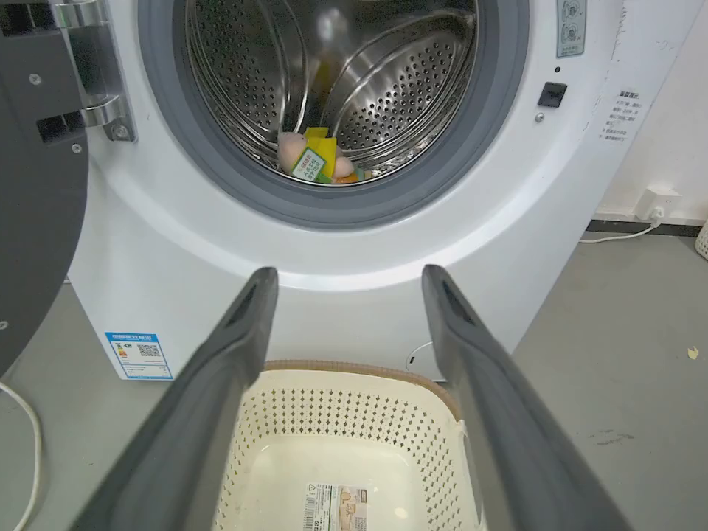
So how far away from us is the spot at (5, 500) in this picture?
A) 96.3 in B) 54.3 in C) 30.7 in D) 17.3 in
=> D
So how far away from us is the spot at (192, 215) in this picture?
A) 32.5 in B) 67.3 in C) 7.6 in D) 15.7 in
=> D
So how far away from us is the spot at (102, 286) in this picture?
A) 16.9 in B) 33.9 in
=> A
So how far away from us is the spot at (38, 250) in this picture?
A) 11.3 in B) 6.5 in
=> A
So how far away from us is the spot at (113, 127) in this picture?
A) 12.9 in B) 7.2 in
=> A
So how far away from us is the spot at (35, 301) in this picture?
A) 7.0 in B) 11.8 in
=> B
